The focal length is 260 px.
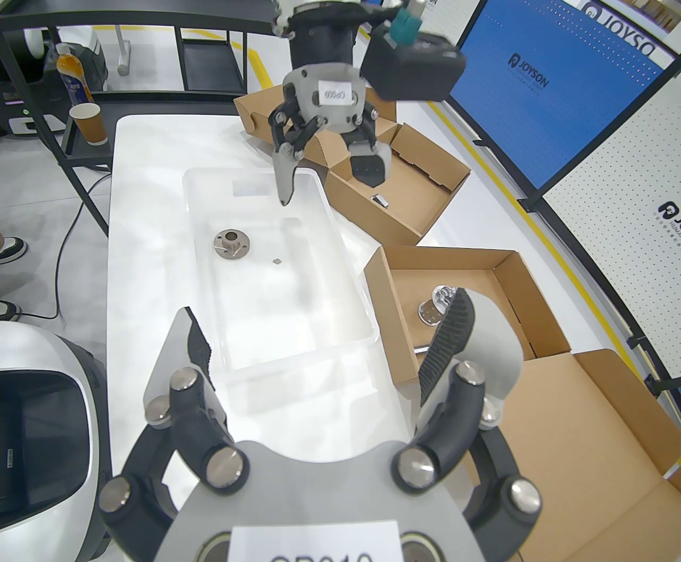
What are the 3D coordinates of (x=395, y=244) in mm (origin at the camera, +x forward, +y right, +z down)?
(486, 114, -62)

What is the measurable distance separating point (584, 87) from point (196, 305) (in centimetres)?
203.6

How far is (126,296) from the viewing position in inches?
12.76

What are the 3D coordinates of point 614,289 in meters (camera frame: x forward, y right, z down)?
(1.365, 1.620, 0.063)

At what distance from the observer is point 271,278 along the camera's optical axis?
0.39 m

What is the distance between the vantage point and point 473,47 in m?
1.51

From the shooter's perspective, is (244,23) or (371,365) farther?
(244,23)

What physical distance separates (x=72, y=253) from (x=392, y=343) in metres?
1.20

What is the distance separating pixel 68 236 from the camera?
0.92 m

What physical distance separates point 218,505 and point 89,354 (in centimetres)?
83.7

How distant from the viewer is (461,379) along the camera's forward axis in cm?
7.4

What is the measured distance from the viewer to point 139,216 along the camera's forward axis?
381 millimetres

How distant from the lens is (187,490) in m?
0.25

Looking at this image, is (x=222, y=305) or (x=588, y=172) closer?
(x=222, y=305)

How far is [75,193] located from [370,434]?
1447 millimetres

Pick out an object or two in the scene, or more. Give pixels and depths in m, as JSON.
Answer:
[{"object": "black shelf", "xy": [74, 150], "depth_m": 0.672}, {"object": "paper cup", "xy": [85, 124], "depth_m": 0.656}, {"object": "orange drink bottle", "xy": [71, 80], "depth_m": 0.652}, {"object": "blue display panel", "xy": [558, 80], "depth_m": 1.269}, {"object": "white table", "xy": [144, 158], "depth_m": 0.437}]

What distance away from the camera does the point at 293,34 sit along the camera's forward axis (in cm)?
20.4
